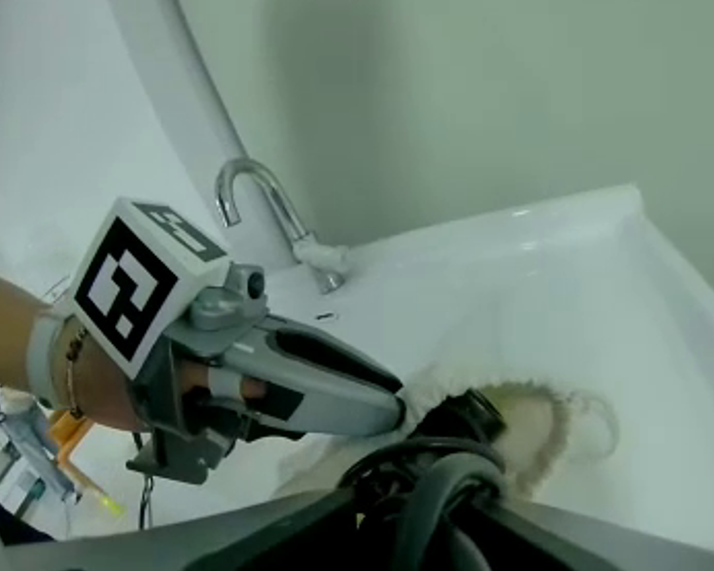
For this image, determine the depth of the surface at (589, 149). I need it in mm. 450 mm from the camera.
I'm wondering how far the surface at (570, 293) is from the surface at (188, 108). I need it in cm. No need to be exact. Just about 84 cm.
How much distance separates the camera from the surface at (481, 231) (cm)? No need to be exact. 47 cm or so.
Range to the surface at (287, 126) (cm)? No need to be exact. Maybe 68 cm.
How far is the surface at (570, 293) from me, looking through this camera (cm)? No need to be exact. Around 31 cm.
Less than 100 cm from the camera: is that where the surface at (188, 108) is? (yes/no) yes
